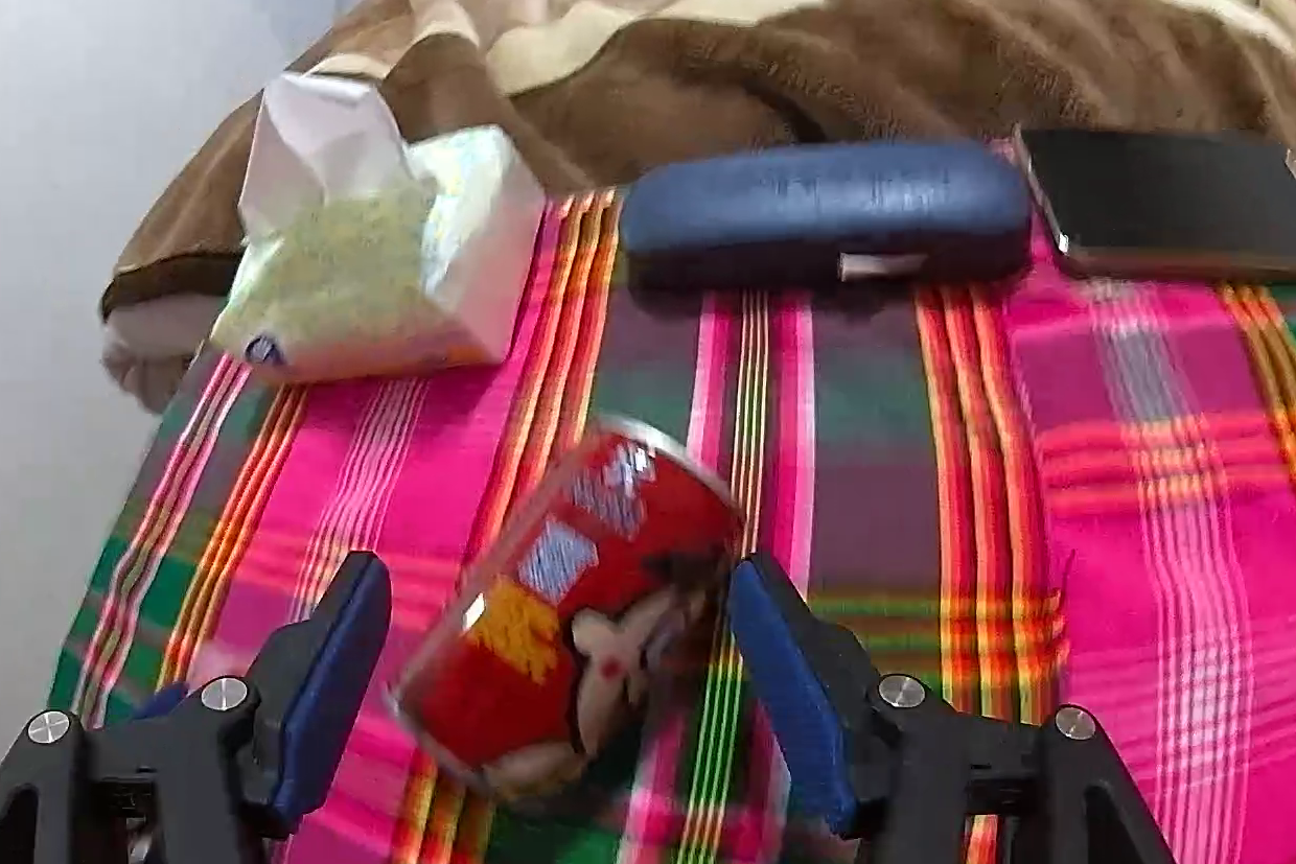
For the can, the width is 5 cm.
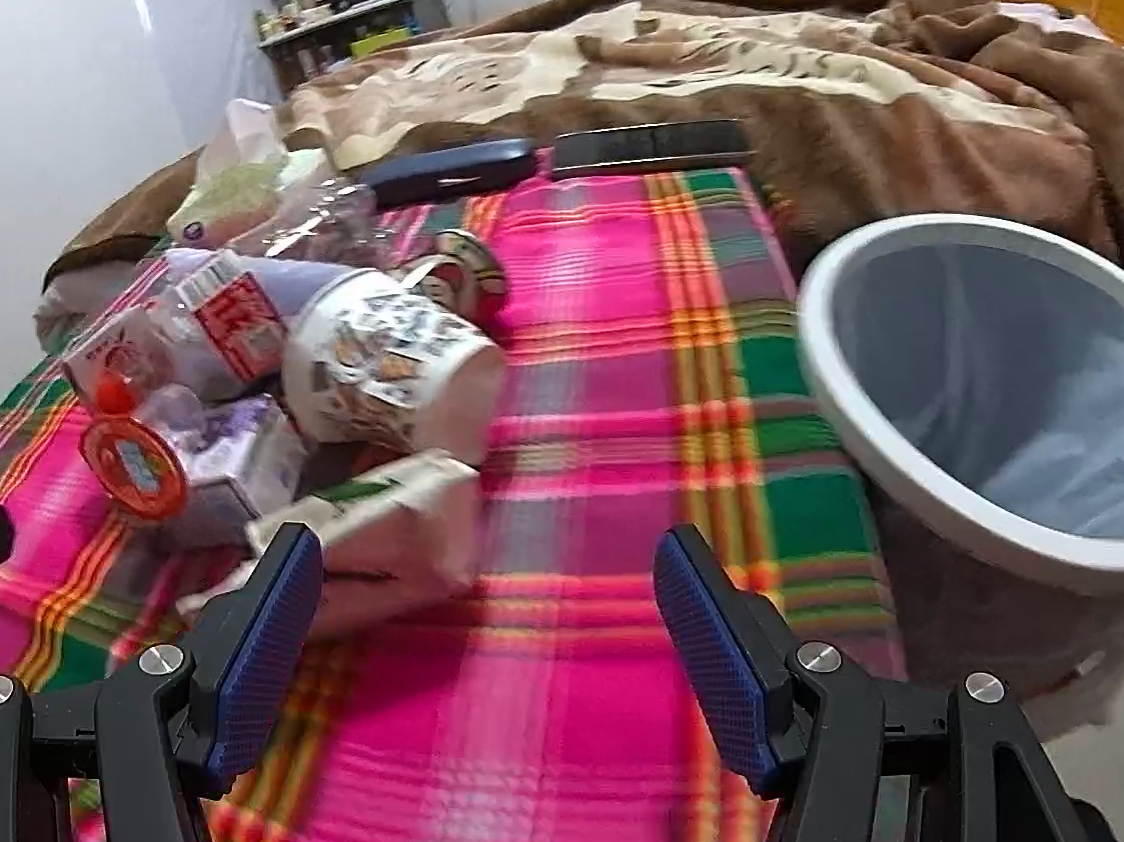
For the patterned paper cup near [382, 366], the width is 6 cm.
